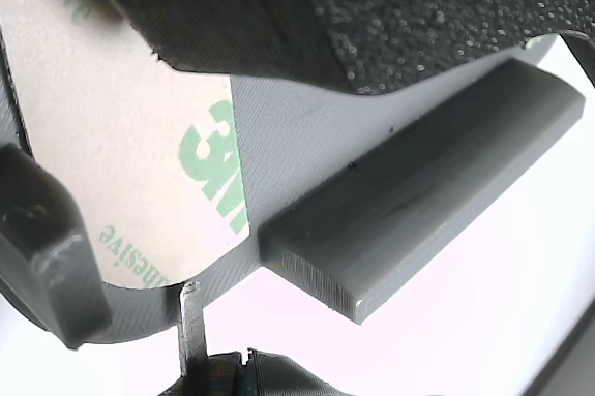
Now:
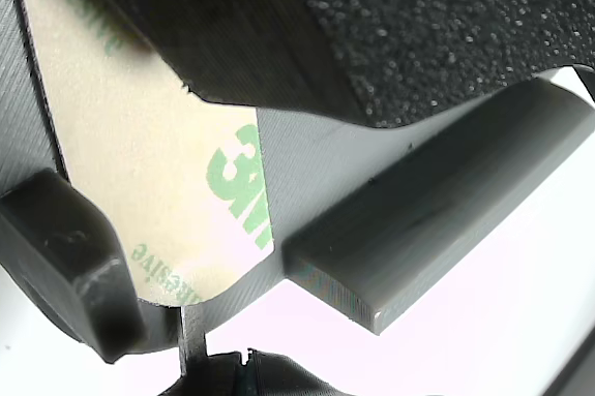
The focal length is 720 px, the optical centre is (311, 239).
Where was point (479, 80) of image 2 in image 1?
[469, 43]
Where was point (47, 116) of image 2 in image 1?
[10, 88]
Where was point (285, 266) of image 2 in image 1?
[261, 252]
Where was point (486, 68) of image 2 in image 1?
[477, 31]
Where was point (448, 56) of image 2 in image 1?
[437, 15]
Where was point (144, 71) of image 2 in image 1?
[113, 41]
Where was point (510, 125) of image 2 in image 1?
[496, 109]
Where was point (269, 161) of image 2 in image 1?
[245, 141]
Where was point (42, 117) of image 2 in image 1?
[6, 89]
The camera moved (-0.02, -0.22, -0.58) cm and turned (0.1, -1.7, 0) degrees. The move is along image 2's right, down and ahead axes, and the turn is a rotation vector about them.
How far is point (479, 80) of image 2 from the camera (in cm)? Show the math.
Match in image 1: (469, 43)
Lens distortion: too large to triangulate
Depth by eye ≈ 6.9 cm
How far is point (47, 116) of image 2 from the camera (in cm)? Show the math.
Match in image 1: (10, 88)
Lens distortion: too large to triangulate
Depth by eye ≈ 7.8 cm
